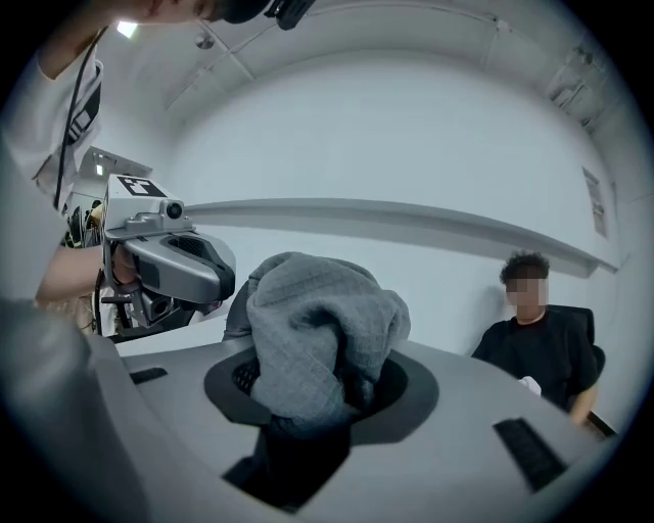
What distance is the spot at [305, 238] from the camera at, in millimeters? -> 934mm
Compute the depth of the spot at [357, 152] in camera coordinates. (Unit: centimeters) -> 69.1cm
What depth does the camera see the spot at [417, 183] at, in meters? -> 0.599m
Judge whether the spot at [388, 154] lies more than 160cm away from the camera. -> no
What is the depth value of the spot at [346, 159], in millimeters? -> 707mm
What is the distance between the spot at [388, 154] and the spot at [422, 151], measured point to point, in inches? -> 6.8in
